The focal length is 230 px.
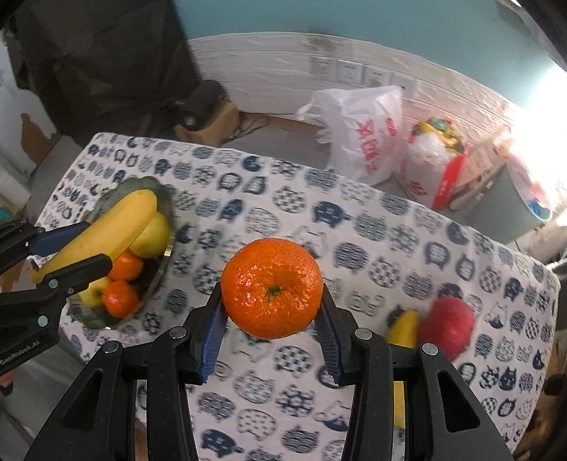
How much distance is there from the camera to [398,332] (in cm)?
20.9

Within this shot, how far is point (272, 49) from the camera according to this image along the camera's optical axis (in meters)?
0.609

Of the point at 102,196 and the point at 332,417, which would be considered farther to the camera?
the point at 102,196

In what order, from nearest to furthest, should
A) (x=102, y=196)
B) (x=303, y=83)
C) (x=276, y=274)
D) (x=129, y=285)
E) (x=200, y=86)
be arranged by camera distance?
(x=276, y=274) → (x=129, y=285) → (x=102, y=196) → (x=303, y=83) → (x=200, y=86)

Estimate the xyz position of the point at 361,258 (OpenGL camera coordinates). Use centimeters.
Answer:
(9.3, -3.2, -26.5)

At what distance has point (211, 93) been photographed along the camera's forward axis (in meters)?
0.788

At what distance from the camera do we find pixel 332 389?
0.683 feet

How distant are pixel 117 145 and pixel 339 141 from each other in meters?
0.592

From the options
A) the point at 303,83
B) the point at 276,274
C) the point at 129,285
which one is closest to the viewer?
the point at 276,274

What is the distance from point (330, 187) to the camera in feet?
0.962

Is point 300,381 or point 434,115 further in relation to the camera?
point 434,115

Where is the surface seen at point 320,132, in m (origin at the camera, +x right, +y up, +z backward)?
(0.126, 0.321, -0.713)

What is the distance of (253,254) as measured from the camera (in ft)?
0.312

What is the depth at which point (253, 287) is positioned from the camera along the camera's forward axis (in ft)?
0.290

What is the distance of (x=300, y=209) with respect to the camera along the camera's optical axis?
0.955 feet

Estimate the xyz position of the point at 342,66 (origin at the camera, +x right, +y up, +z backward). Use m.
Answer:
(0.193, 0.514, -0.579)

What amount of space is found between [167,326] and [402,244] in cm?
30.2

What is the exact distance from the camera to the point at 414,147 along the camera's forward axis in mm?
503

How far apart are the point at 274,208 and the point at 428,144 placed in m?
0.464

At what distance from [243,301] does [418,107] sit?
783 mm

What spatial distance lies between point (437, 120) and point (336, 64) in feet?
1.155

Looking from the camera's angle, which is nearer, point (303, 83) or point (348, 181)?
point (348, 181)

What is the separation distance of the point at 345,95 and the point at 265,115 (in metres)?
0.435
